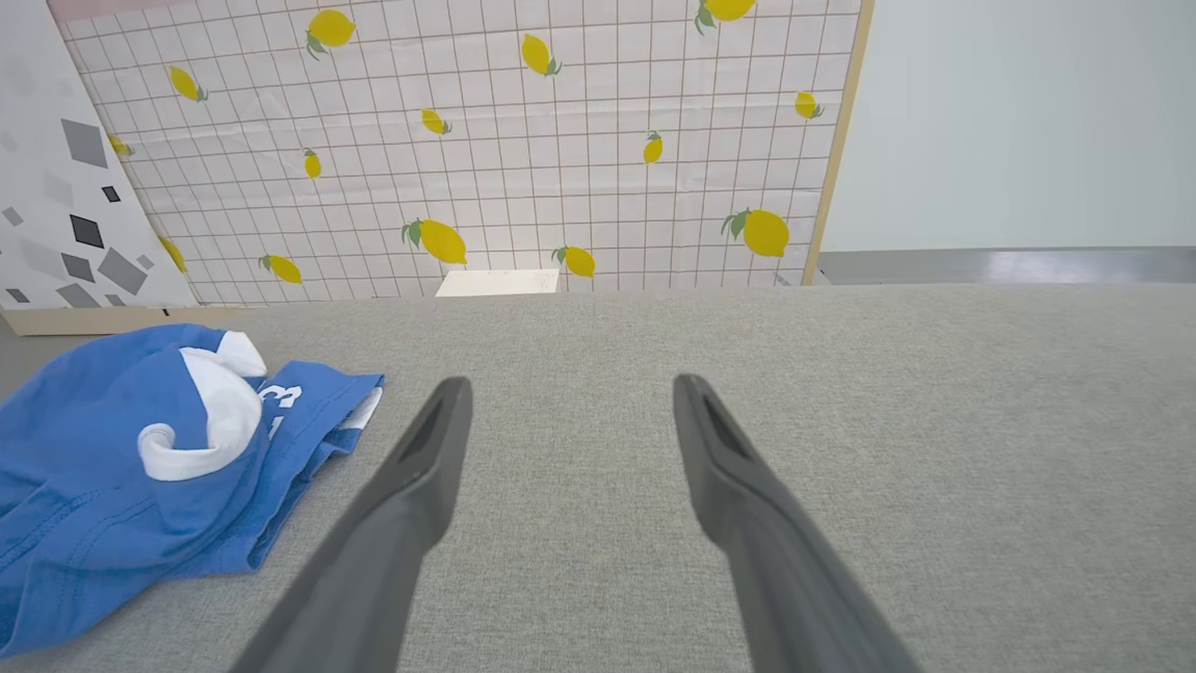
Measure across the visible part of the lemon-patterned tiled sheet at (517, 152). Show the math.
Real span ≈ 124.8 cm
Opposite edges: (118, 152), (830, 152)
Apparent span = 830 − 118 = 712 px
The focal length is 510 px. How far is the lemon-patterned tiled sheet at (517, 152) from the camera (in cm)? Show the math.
Depth = focal length × real span / apparent span = 510 × 124.8 / 712 = 89.4 cm
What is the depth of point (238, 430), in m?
0.253
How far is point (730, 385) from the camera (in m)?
0.320
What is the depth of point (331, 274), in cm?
102.3
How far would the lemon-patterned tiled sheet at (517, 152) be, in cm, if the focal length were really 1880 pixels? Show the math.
Depth = focal length × real span / apparent span = 1880 × 124.8 / 712 = 329.5 cm
